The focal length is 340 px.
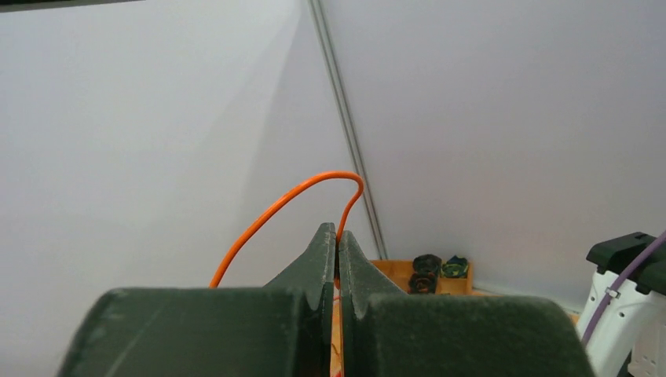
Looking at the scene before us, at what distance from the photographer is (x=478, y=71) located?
804mm

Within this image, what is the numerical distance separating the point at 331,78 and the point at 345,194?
36.6 cm

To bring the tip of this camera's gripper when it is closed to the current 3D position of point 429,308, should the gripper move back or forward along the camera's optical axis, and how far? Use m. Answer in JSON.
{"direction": "back", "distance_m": 0.116}

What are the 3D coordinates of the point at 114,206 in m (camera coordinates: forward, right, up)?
(0.627, -0.419, -0.026)

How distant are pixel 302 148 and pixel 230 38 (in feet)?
1.103

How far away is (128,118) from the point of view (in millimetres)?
634

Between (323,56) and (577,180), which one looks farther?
(323,56)

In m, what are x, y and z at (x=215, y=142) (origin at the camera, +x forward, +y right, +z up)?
(0.771, -0.281, 0.113)

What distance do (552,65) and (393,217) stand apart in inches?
25.30

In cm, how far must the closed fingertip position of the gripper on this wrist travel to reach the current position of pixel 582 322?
45.2

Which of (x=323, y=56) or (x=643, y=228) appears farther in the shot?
(x=323, y=56)

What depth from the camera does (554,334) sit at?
3.2 centimetres

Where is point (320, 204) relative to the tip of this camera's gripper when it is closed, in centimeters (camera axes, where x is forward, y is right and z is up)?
(88.8, -5.7, -2.0)

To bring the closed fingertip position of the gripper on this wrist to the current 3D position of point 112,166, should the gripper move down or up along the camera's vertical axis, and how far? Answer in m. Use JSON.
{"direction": "up", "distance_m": 0.066}

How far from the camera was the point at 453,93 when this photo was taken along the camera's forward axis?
86.2 centimetres

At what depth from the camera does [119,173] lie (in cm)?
63.1

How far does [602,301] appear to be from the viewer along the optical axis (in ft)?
1.366

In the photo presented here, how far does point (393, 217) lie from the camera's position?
1.171 metres

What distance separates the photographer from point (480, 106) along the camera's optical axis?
32.96 inches

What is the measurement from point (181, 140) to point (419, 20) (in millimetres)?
627

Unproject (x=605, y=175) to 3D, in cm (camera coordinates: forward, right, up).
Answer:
(74.0, 58.7, 3.6)

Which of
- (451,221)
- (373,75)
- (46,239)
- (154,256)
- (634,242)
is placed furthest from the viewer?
(451,221)

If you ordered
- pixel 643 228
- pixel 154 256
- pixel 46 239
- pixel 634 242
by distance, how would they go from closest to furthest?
pixel 634 242 → pixel 46 239 → pixel 154 256 → pixel 643 228

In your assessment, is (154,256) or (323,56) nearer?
(154,256)

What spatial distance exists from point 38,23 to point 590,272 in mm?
1246

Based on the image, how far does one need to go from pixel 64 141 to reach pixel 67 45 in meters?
0.158

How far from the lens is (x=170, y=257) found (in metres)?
0.711
